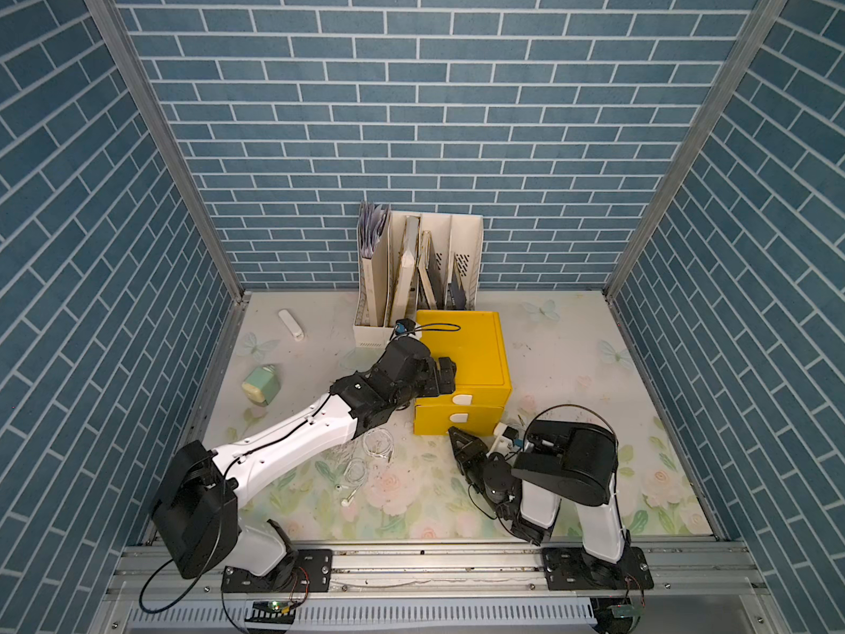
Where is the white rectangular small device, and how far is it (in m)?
(297, 333), 1.095 m
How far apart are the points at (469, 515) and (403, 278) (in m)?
0.55
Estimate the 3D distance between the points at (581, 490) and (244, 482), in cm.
40.7
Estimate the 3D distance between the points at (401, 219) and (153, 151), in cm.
58.6
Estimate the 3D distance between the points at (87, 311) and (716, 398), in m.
1.25
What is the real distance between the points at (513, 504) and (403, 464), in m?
0.27
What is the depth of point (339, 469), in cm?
87.6
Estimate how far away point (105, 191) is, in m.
0.72
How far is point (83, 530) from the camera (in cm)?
67.8
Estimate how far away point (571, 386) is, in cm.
102.6
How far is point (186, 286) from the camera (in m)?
1.00
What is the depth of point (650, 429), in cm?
96.0
